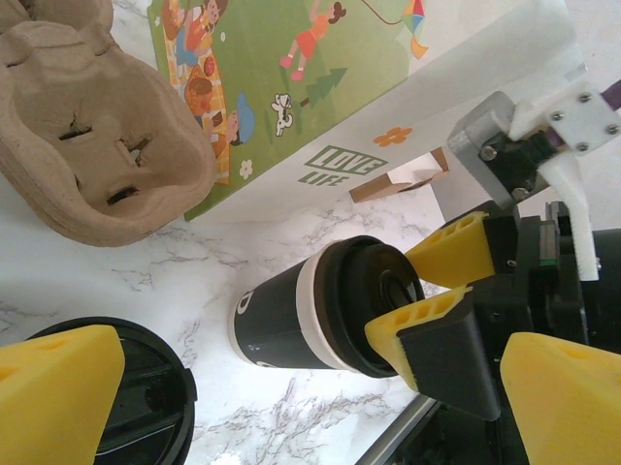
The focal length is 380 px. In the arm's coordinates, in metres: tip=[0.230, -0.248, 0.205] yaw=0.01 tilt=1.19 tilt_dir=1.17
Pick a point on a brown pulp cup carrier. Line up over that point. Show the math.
Brown pulp cup carrier: pixel (107, 154)
Where the gripper would land: (138, 382)
Gap right in the image ≈ -0.032 m
Gap up in the image ≈ 0.139 m
Image right, in the arm's axes = (cos(yaw), sin(yaw)) = (cos(0.01), sin(0.01)) = (1.000, 0.010)
Image up, in the arm's axes = (-sin(yaw), cos(yaw)) = (-0.010, 1.000)
Move = gap right · image right + gap up · image up = -0.032 · (1.000, 0.010) + 0.139 · (-0.010, 1.000) = (-0.033, 0.139) m
Goal = tip + move = (0.230, -0.248) + (-0.033, 0.139) = (0.197, -0.109) m
Distance to move = √((-0.033)² + 0.139²) = 0.143 m
Lined up before the move (within 0.02 m)? 0.143 ≥ 0.02, so no
